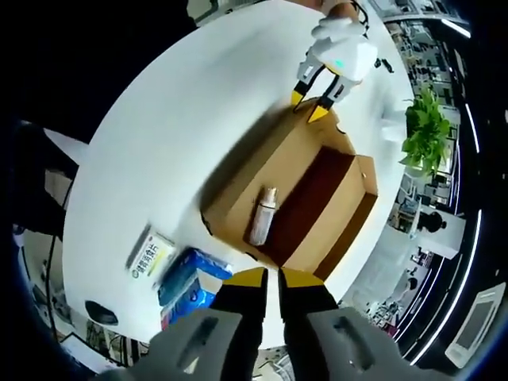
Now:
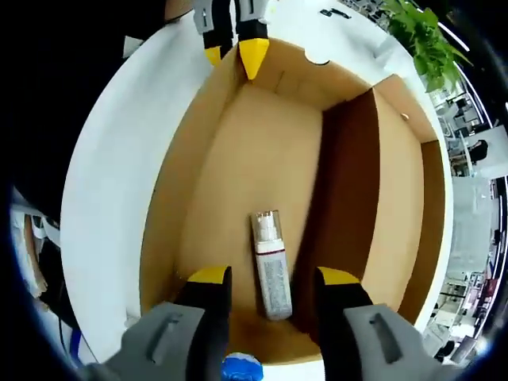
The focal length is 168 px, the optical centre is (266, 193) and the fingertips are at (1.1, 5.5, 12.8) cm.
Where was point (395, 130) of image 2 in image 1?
[353, 179]
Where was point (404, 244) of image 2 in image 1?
[323, 242]
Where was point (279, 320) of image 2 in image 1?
[252, 247]
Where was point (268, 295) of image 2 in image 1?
[255, 229]
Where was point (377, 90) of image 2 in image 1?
[357, 158]
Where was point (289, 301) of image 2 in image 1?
[265, 236]
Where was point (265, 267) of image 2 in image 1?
[262, 213]
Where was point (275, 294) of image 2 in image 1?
[259, 230]
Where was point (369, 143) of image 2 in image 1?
[335, 179]
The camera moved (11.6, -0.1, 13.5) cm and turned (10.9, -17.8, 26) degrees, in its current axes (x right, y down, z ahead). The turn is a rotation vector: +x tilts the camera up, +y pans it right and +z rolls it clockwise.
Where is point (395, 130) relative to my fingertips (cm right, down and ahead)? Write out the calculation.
Match in image 1: (353, 179)
Lens distortion: too large to triangulate
Depth by eye ~ 14.8 cm
Right of the camera ~ 15.7 cm
Down from the camera ~ -7.7 cm
Offset = (right, down, depth) - fingertips = (15.7, -7.7, 14.8) - (1.1, 5.5, 12.8) = (14.6, -13.2, 2.0) cm
If I closed now, would that point be between the fingertips? no
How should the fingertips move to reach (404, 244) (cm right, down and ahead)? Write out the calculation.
Match in image 1: (323, 242)
Lens distortion: too large to triangulate
Depth by eye ~ 14.0 cm
Right of the camera ~ 16.2 cm
Down from the camera ~ 6.0 cm
Offset = (right, down, depth) - fingertips = (16.2, 6.0, 14.0) - (1.1, 5.5, 12.8) = (15.1, 0.5, 1.2) cm
If I closed now, would that point be between the fingertips? no
